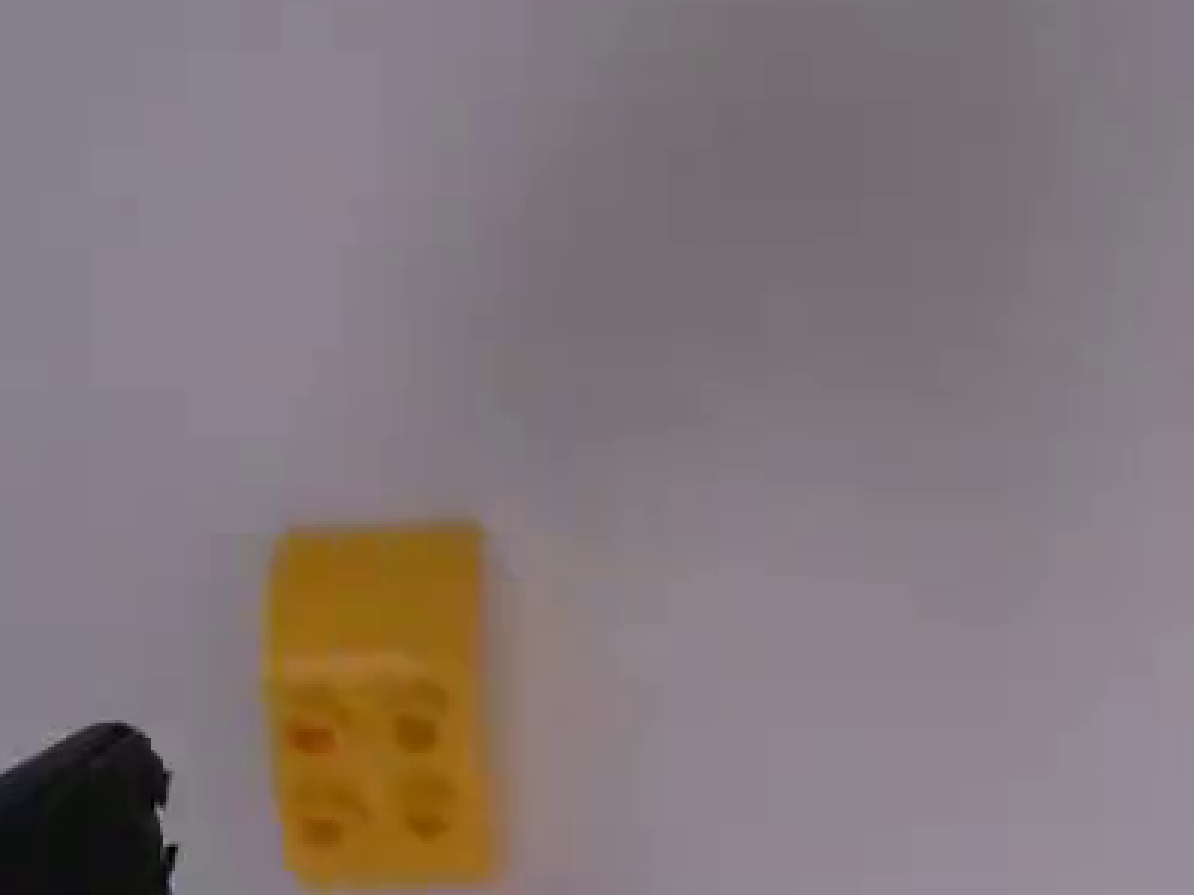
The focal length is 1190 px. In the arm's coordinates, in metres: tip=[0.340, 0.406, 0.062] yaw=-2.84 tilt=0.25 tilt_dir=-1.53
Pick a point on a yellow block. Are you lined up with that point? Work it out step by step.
Yellow block: pixel (372, 640)
Going straight down, the gripper lands at: (691, 447)
Gap right in the picture ≈ -0.048 m
Gap up in the picture ≈ -0.024 m
Picture right, in the arm's axes = (cos(yaw), sin(yaw)) = (cos(-2.84), sin(-2.84)) = (-0.955, -0.297)
Picture up, in the arm's axes = (-sin(yaw), cos(yaw)) = (0.297, -0.955)
Move = gap right × picture right + gap up × picture up = -0.048 × (-0.955, -0.297) + (-0.024) × (0.297, -0.955) = (0.039, 0.037) m
Target = tip + move = (0.340, 0.406) + (0.039, 0.037) = (0.379, 0.443) m
Distance to move = √(0.039² + 0.037²) = 0.054 m
Lined up (within 0.02 m)? 0.054 ≥ 0.02, so no
